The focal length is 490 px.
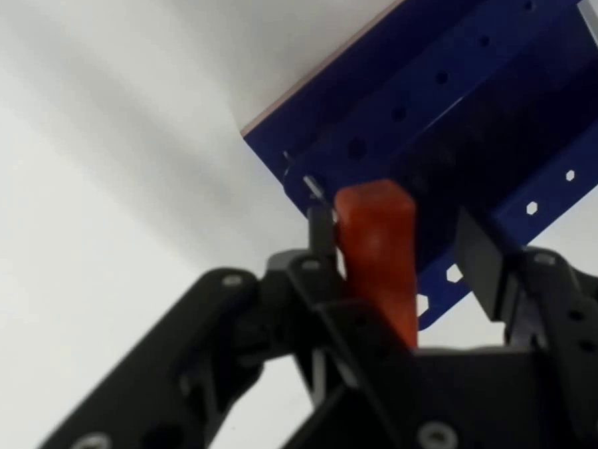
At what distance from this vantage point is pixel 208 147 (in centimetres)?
25.5

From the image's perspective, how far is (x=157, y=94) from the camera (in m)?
0.246

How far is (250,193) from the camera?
0.867 ft

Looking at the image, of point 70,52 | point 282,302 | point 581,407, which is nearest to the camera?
point 581,407

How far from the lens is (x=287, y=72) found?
0.251 meters

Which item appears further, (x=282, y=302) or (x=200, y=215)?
(x=200, y=215)

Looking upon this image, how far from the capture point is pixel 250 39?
0.805 ft

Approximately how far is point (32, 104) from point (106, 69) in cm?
3.9

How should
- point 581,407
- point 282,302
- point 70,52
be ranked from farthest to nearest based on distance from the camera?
1. point 70,52
2. point 282,302
3. point 581,407

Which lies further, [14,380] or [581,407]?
[14,380]

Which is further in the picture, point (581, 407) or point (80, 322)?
point (80, 322)

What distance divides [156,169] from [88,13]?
0.078 meters

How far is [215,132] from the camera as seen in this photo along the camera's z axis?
25.4 centimetres

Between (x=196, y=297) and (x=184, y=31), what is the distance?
0.572ft

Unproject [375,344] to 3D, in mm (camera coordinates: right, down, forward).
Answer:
(13, 21, 85)

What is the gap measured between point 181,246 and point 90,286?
0.051 metres

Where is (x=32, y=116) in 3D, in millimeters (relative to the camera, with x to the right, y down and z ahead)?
(-127, -52, 242)

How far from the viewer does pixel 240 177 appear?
0.261 metres

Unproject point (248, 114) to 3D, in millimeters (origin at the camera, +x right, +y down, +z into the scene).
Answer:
(-26, -57, 254)

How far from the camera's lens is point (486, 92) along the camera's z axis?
0.860ft

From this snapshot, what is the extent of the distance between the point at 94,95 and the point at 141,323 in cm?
12.3

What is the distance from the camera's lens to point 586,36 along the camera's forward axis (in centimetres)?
26.6
